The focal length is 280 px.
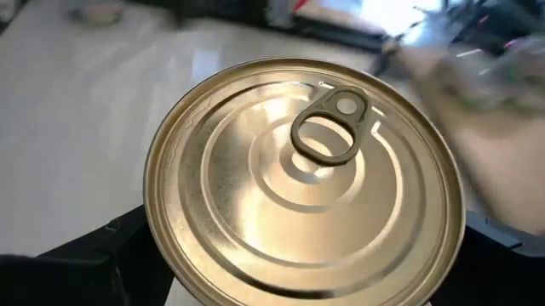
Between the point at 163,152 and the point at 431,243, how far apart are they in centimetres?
7.4

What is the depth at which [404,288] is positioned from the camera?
63mm

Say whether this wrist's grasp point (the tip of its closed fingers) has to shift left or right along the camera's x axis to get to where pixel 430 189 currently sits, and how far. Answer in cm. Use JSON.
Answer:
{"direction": "right", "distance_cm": 3.4}

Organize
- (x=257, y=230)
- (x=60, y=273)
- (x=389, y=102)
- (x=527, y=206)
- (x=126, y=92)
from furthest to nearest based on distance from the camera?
1. (x=126, y=92)
2. (x=527, y=206)
3. (x=389, y=102)
4. (x=257, y=230)
5. (x=60, y=273)

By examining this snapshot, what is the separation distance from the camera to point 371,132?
8.5 centimetres

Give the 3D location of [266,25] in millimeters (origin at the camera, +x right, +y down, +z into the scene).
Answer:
(-12, -259, 562)

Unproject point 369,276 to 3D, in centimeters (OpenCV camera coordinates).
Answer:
(2.3, 2.9, 6.4)

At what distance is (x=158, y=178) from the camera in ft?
0.237

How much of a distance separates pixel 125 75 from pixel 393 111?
39.6 cm

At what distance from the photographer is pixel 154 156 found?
75 mm

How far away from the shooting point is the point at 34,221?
0.831ft

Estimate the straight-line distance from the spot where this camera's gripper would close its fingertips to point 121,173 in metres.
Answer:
0.262

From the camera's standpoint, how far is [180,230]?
66mm

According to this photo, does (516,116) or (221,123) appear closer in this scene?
(221,123)

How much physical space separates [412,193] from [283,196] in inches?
1.41

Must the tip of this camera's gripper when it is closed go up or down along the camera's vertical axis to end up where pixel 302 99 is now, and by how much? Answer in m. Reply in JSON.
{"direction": "up", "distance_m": 0.036}

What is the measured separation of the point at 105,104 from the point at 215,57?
0.191 metres

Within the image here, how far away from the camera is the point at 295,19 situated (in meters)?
0.576

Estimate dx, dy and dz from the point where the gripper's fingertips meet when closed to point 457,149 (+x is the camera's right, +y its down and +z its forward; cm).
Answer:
(17.4, -2.2, 16.4)

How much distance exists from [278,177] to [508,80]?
15.60 inches

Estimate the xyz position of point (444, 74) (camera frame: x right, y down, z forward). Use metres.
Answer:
(0.197, -0.090, 0.314)

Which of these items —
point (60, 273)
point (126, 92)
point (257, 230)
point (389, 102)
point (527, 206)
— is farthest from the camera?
point (126, 92)

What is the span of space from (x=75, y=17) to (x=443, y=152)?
1.741ft

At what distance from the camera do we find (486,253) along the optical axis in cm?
6.4

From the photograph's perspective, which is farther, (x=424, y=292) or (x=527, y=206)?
(x=527, y=206)

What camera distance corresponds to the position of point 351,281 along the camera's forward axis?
6.3 cm

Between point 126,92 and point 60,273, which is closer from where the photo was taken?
point 60,273
